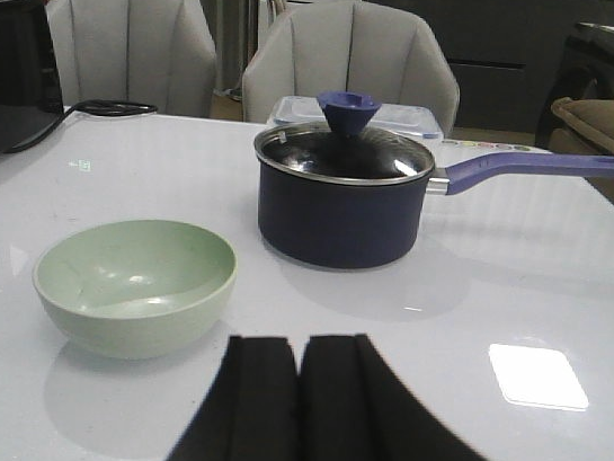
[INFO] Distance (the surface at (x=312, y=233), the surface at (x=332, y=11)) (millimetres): 1001
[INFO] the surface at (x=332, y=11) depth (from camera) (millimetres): 1335
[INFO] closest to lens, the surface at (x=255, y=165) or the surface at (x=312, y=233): surface at (x=312, y=233)
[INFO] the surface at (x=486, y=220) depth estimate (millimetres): 628
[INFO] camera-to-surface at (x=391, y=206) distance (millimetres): 480
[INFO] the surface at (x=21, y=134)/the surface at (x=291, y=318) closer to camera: surface at (x=291, y=318)
